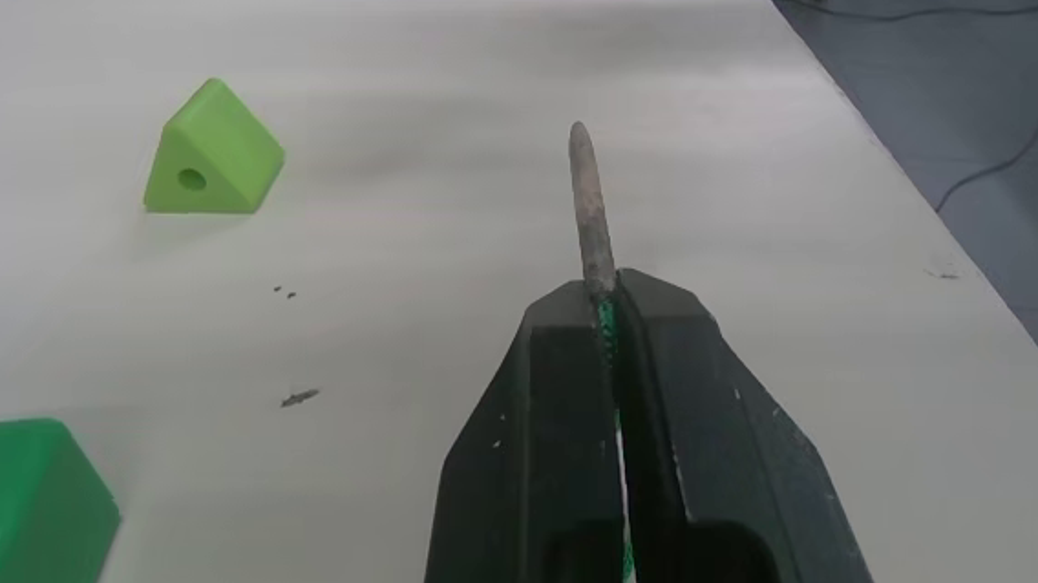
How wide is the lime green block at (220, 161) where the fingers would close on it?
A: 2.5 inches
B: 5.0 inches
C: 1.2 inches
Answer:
C
